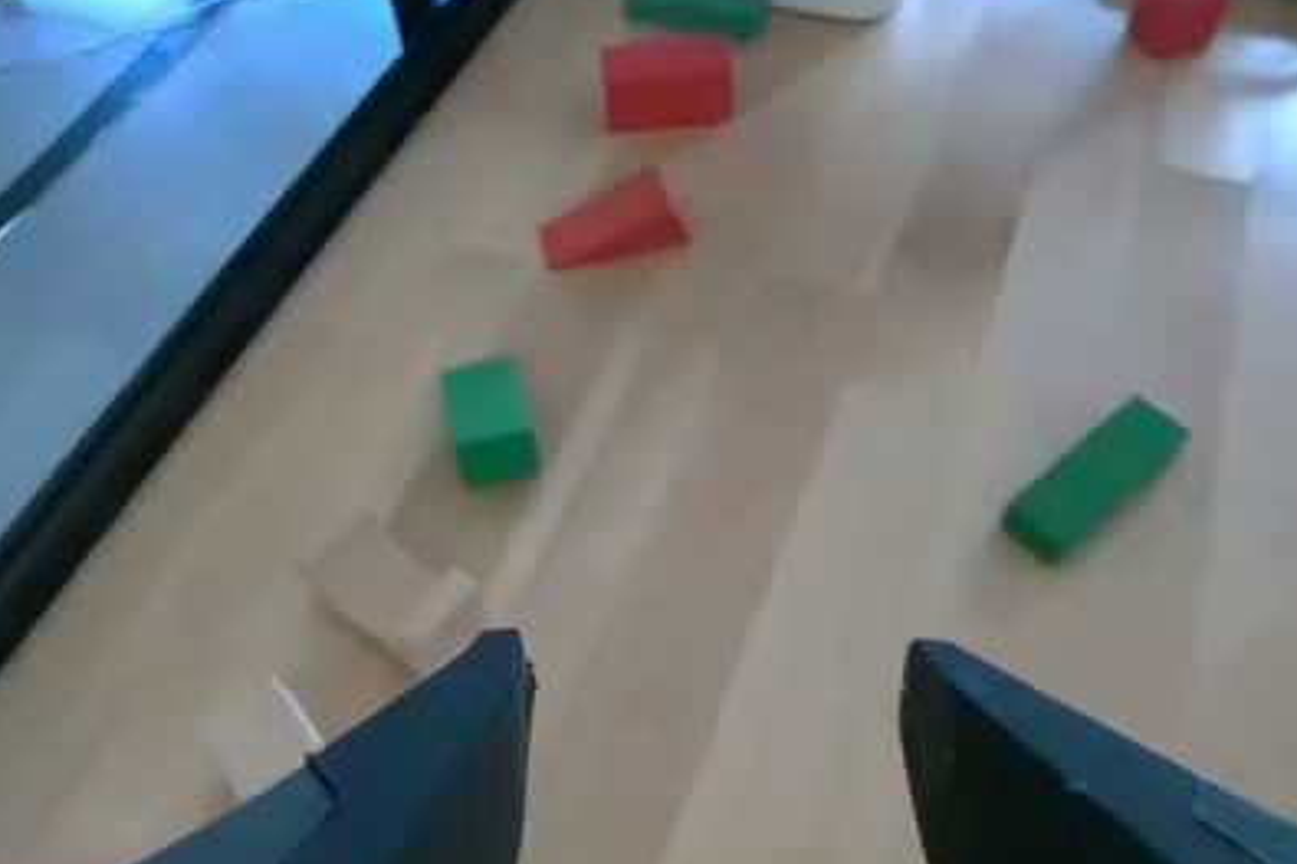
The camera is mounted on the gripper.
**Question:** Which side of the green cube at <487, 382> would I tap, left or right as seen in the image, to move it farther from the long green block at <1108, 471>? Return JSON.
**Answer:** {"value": "right"}

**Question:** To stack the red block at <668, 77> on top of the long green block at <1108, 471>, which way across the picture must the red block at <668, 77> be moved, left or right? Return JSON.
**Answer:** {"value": "right"}

